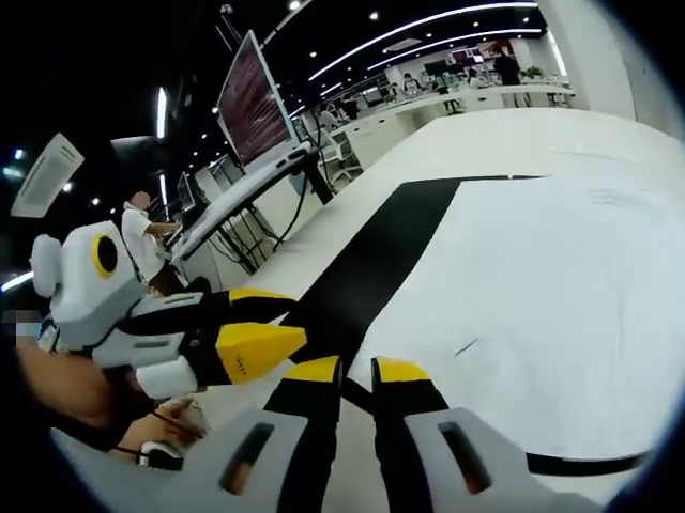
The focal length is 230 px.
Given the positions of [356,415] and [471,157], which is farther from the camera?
[471,157]

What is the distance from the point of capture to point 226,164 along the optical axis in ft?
15.03

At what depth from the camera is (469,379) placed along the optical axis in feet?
0.34

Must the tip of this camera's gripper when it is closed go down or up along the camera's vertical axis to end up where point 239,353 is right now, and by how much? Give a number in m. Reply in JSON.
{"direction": "up", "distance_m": 0.019}

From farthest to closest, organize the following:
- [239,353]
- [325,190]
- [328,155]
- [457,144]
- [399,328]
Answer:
[328,155] > [325,190] > [457,144] > [399,328] > [239,353]

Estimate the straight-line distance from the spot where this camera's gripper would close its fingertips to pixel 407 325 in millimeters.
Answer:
52

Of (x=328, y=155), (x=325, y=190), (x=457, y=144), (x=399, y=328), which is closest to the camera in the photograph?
(x=399, y=328)

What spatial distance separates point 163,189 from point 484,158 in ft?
19.19

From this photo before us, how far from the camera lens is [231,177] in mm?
4741

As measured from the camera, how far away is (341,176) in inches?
127.41

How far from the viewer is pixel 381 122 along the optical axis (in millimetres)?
2171

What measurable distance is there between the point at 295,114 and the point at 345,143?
285.1cm

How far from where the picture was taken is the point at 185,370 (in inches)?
2.96

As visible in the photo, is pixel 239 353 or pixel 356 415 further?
pixel 356 415

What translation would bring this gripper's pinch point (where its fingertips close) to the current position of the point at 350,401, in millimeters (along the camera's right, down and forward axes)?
(-4, 32, 7)

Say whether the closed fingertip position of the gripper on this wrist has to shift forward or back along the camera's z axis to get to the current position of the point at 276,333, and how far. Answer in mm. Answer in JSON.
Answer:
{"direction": "back", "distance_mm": 21}

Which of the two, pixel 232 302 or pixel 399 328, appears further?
pixel 399 328

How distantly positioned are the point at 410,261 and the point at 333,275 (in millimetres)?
89

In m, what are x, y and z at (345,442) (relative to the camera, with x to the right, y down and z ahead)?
(-0.004, 0.114, 0.109)

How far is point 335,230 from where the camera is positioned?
0.34 m

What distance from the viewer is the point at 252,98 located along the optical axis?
0.30 metres

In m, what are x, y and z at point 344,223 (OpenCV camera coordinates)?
(-0.011, -0.060, 0.346)

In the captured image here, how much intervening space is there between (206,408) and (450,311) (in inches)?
10.34

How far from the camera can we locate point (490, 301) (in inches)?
5.30

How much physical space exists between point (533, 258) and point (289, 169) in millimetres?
335

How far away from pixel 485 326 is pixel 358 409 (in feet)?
0.33

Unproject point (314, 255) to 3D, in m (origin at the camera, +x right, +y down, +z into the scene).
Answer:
(-0.051, -0.009, 0.310)
